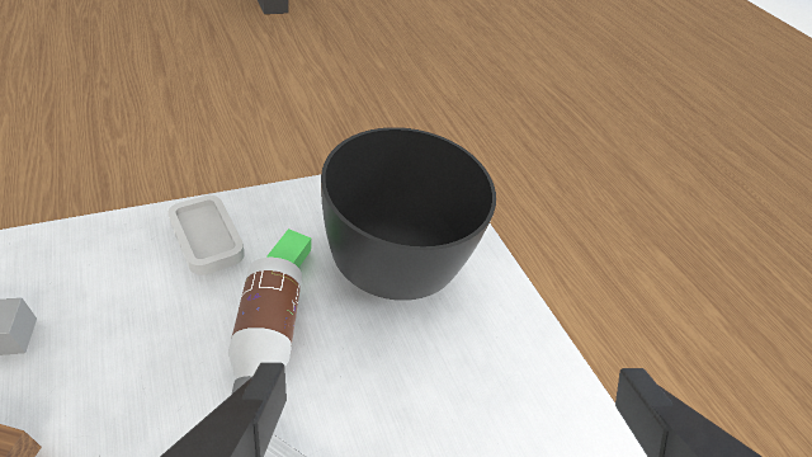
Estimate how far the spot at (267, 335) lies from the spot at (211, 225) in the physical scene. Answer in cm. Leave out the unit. 17
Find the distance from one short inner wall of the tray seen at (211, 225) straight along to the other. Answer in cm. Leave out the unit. 7
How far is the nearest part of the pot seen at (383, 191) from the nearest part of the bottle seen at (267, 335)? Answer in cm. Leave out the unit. 4
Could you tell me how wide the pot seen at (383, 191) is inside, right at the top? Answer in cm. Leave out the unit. 16
